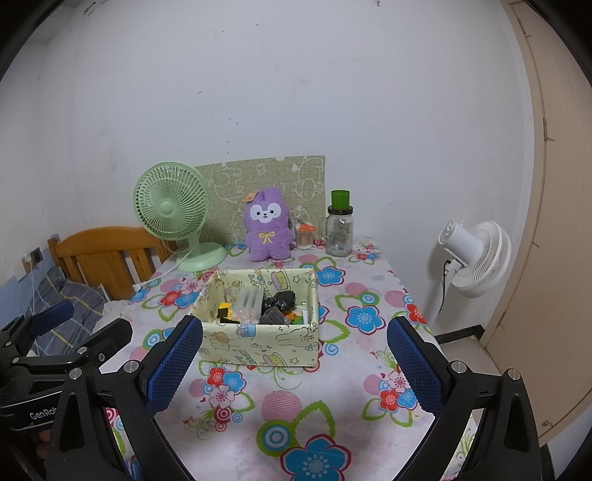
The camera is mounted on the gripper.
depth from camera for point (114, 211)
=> 72 centimeters
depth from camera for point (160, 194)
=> 48 centimeters
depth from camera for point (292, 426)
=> 24 centimeters
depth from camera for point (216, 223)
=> 76 centimeters
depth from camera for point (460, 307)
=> 95 centimeters
